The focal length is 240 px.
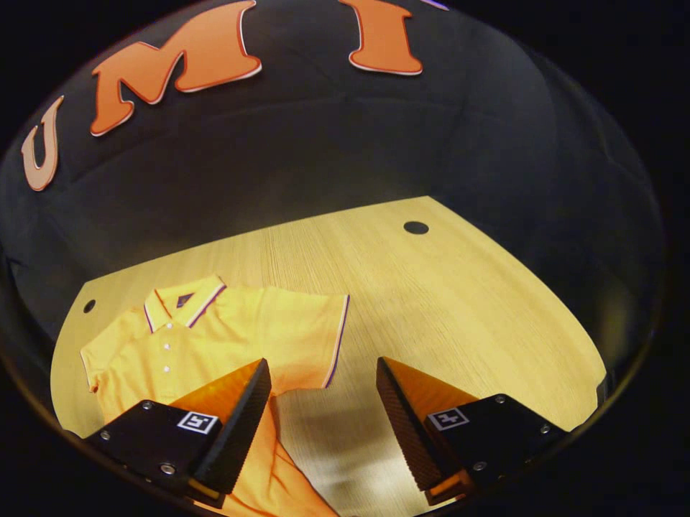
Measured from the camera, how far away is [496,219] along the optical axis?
566 mm

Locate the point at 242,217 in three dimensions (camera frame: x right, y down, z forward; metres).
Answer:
(-0.215, -0.100, 0.446)

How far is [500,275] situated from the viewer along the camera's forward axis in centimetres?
32.9

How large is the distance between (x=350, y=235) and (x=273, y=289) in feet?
0.630

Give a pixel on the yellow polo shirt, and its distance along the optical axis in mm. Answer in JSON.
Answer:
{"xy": [201, 344], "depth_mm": 243}

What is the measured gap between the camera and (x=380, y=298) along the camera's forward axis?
0.313 metres

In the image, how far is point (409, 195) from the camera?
553mm

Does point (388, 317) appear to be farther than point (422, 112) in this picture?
No

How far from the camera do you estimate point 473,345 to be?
9.37 inches

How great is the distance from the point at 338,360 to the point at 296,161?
387 millimetres

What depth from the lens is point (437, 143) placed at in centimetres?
45.2

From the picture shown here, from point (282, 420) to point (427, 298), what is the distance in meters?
0.255

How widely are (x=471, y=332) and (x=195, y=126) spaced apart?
55.4 centimetres

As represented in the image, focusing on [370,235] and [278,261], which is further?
[370,235]

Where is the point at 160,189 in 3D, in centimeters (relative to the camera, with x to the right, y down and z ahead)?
(-35.2, -15.8, 32.2)

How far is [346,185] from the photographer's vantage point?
477 mm

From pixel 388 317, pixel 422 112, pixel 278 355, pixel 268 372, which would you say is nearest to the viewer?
pixel 268 372

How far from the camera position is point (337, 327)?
27.7 centimetres
